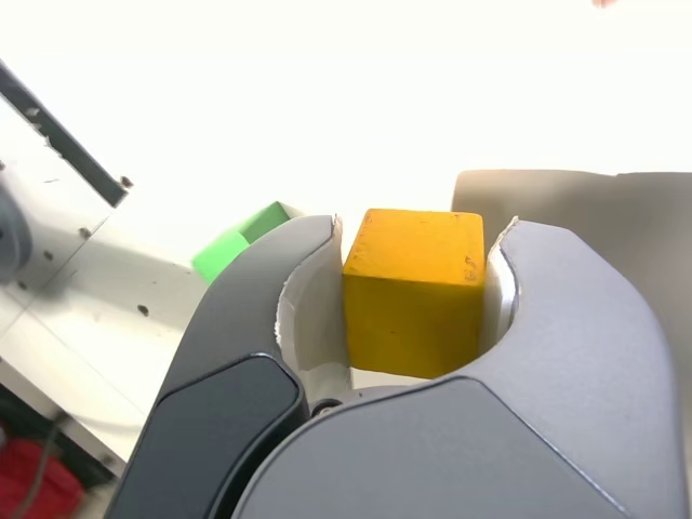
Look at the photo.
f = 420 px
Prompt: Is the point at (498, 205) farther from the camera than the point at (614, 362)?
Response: Yes

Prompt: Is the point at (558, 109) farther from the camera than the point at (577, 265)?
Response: Yes

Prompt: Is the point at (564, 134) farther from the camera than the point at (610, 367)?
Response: Yes

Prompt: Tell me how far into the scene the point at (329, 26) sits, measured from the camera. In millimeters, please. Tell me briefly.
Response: The point at (329, 26) is at a depth of 177 mm.

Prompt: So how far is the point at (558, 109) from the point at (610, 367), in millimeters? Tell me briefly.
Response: The Euclidean distance from the point at (558, 109) to the point at (610, 367) measures 138 mm.

